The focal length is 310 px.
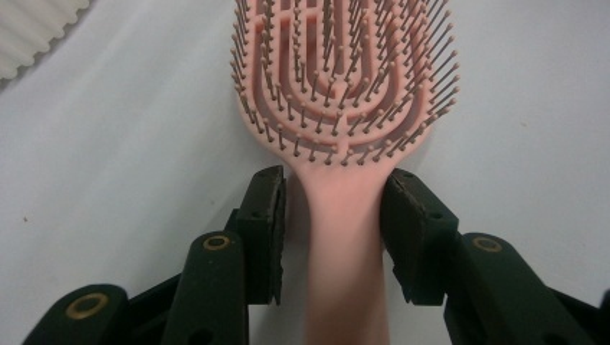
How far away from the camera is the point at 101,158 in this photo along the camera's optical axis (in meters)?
0.116

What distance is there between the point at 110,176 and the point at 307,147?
78 mm

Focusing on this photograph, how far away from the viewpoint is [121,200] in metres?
0.113

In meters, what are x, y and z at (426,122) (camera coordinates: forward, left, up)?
(0.091, -0.035, 0.015)

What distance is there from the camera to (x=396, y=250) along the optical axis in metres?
0.079

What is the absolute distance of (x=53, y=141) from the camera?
11.7 centimetres

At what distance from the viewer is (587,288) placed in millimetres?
108

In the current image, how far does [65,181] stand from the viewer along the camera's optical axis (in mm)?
114

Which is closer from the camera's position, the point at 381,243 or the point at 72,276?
the point at 381,243

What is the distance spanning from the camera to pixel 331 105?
90 millimetres

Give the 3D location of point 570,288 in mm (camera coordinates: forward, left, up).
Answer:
(108, -92, -40)

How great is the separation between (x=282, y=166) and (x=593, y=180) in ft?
0.378

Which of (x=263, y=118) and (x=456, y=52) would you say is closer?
(x=263, y=118)

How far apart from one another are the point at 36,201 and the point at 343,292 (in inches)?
4.53

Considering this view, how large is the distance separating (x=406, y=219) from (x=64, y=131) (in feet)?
0.416

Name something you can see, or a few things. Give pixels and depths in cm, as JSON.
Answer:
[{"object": "brush handle", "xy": [346, 237], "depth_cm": 7.7}]

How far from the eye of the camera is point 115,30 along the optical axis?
12.7cm

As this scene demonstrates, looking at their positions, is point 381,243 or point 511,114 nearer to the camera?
point 381,243
